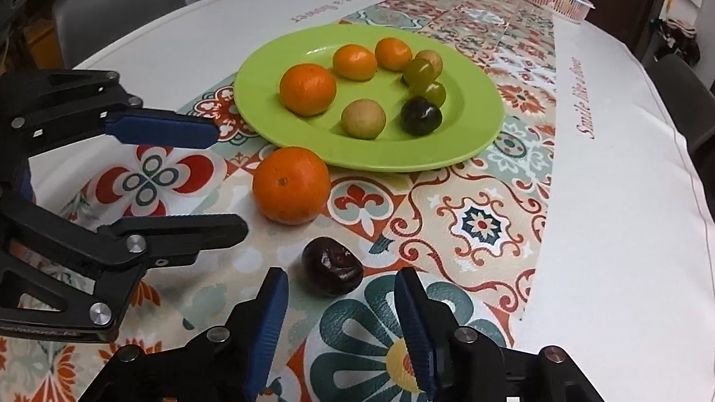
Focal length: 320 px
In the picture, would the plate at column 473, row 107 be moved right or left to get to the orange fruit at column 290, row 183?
left

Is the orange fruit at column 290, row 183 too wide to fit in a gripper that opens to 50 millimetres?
No

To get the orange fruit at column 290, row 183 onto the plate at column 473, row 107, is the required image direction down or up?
up

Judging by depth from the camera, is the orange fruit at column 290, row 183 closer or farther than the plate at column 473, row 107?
closer

